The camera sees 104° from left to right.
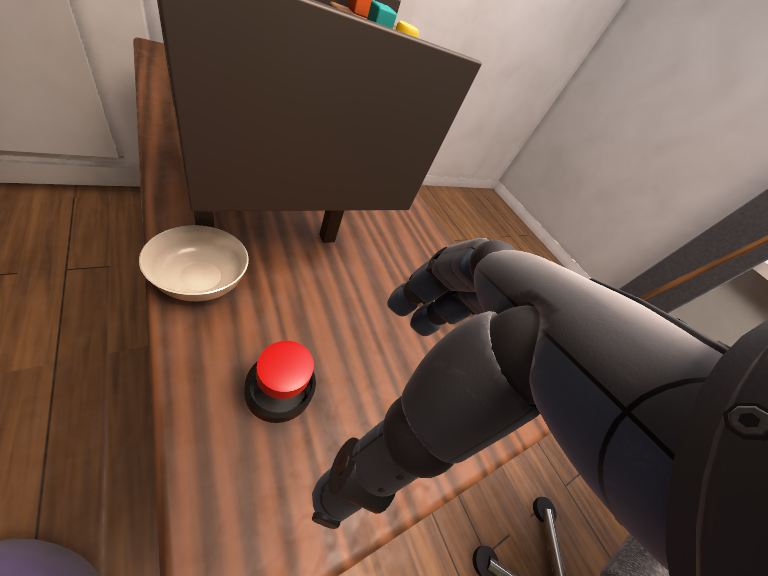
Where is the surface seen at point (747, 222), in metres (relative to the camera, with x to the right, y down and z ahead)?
(1.818, -0.328, 1.515)

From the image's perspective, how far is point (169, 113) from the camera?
785 millimetres

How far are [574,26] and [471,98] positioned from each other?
30.62 inches

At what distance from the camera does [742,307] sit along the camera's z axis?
5.794 feet

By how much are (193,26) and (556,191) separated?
9.483 ft

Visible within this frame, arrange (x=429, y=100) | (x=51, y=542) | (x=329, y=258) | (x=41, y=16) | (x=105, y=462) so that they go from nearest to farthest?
(x=429, y=100), (x=329, y=258), (x=51, y=542), (x=105, y=462), (x=41, y=16)

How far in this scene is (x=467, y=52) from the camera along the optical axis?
1855mm

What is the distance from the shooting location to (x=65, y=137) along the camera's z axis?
4.097ft

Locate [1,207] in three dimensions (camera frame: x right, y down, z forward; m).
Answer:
(-1.575, -0.331, 1.247)

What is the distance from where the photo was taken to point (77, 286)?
3.808 feet

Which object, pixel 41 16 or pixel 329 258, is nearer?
pixel 329 258

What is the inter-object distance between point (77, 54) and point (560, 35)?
260.7 cm

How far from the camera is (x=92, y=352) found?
104.7 cm

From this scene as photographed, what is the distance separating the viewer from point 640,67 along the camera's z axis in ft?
6.571

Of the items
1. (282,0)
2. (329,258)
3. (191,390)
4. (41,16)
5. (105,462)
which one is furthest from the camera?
(41,16)

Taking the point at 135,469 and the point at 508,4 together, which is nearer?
the point at 135,469

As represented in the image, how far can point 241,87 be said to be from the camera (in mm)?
289

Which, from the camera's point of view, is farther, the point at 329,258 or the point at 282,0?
the point at 329,258

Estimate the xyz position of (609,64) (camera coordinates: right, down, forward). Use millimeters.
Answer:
(1594, -1580, 2141)

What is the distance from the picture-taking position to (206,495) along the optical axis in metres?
0.359

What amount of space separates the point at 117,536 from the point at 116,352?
0.559 metres

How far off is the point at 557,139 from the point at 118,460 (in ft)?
10.646

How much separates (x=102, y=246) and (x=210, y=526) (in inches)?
57.15
